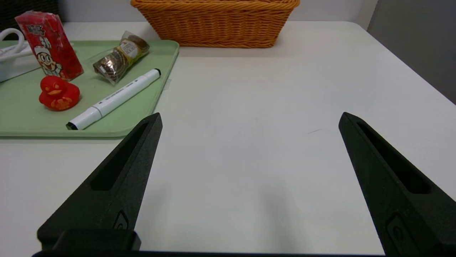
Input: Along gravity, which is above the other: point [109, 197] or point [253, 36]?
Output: point [109, 197]
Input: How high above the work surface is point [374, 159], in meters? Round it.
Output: 0.12
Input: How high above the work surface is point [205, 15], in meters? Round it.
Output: 0.06
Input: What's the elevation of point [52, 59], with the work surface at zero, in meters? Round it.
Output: 0.03
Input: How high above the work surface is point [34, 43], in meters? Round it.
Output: 0.05
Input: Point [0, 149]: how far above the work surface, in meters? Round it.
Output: 0.00
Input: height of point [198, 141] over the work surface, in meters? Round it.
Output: 0.00
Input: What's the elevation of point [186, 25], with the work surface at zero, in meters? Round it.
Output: 0.04
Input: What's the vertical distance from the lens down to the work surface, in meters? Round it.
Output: 0.18
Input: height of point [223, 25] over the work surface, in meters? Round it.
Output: 0.04
